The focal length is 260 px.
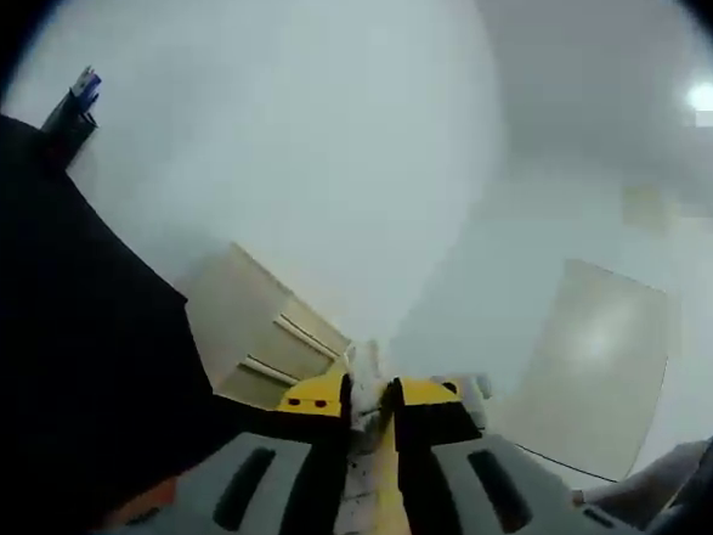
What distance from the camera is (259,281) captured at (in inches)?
11.78

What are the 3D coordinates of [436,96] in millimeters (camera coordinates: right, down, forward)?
(272, -596, 722)

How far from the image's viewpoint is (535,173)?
1124 millimetres

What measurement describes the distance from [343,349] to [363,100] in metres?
0.569

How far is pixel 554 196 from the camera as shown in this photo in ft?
3.237

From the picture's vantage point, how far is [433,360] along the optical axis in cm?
86.3

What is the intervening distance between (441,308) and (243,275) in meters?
0.818

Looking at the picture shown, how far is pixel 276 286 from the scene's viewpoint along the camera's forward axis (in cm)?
27.9

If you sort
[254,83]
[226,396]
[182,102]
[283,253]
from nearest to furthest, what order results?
1. [226,396]
2. [182,102]
3. [254,83]
4. [283,253]

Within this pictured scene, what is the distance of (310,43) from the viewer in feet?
1.290

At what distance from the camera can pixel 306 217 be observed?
1.840 feet

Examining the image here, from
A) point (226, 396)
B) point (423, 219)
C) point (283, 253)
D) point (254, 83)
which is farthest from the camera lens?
point (423, 219)

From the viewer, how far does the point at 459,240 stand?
1.113 m

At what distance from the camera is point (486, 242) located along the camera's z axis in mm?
1039

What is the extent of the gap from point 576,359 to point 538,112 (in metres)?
1.343

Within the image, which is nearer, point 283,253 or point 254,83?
point 254,83

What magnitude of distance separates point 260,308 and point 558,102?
65.59 inches

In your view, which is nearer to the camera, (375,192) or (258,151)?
(258,151)

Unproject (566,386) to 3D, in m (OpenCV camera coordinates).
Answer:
(0.680, 0.403, 0.564)

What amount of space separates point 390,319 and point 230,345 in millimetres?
731

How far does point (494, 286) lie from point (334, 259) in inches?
26.04

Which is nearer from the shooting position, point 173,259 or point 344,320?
point 173,259

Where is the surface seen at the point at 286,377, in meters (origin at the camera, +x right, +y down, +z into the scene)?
(-0.088, 0.135, 0.287)
